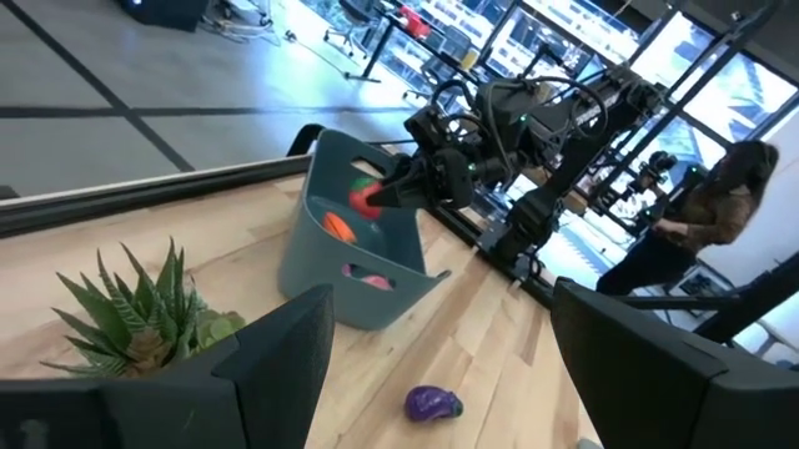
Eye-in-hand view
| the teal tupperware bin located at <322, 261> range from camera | 413 millimeters. |
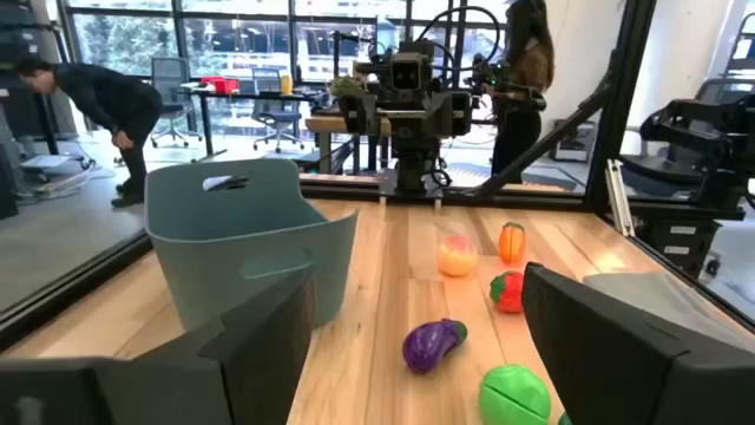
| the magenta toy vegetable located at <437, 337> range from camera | 335 millimeters. |
